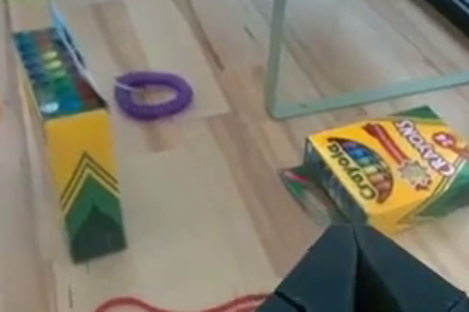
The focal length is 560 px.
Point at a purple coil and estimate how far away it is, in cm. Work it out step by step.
Location: (135, 80)
Endpoints: (115, 96), (191, 96)
Size in pixels = 191 - 115 = 76 px
Real size ≈ 5.2 cm
Distance from the camera = focal length · real size / size in pixels = 560 · 5.2 / 76 = 38.3 cm
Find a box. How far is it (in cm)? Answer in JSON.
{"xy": [398, 171], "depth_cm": 33.4}
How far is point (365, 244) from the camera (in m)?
0.094
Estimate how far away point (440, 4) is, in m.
0.557
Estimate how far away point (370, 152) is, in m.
0.344
